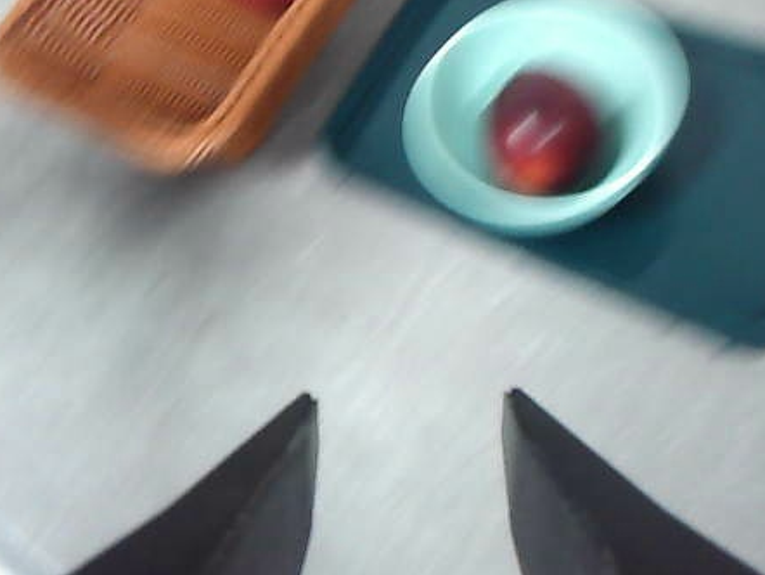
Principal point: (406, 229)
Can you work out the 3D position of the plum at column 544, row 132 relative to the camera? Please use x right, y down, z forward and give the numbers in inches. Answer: (2.5, -1.8, 14.1)
